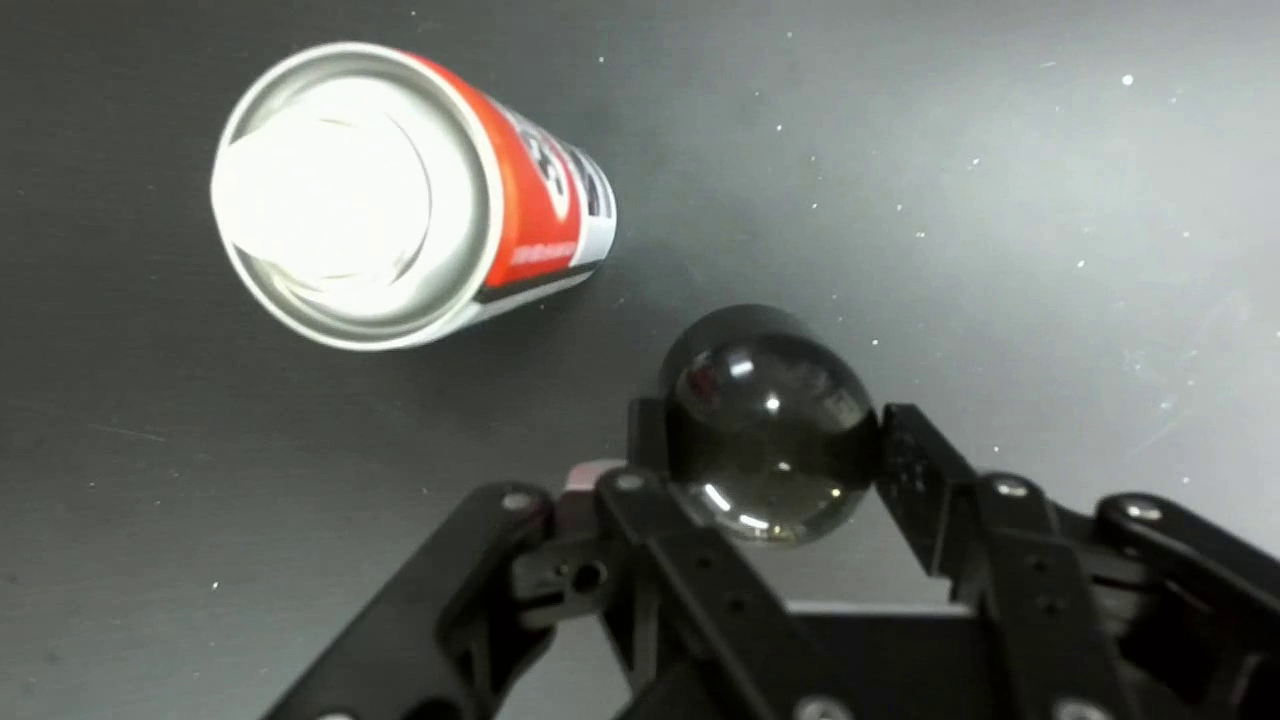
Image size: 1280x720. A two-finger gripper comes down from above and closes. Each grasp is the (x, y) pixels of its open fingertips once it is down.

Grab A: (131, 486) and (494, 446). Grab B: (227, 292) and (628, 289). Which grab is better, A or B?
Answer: B

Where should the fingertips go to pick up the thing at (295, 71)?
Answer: [[415, 385], [421, 10]]

